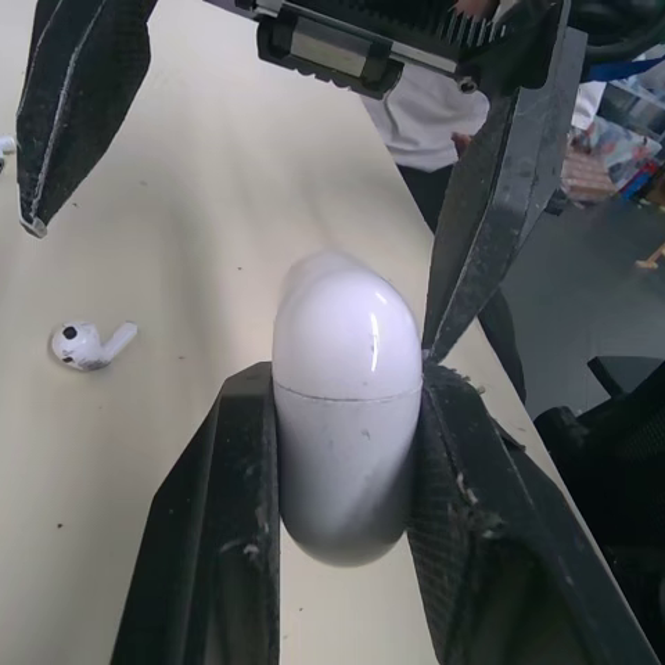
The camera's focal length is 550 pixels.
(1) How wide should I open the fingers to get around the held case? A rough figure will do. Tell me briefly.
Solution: About 2 cm.
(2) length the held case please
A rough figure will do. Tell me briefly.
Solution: Approximately 4 cm.
